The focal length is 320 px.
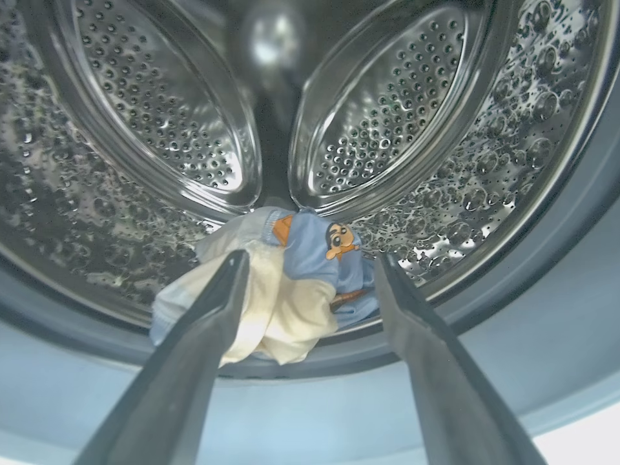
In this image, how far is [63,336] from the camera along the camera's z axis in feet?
0.66

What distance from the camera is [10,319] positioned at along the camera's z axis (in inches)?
7.25

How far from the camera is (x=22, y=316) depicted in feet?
0.62

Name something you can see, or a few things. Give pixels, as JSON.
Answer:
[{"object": "clothes", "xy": [296, 284]}]

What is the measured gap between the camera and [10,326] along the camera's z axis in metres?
0.18

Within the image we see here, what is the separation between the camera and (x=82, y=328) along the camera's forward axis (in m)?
0.21
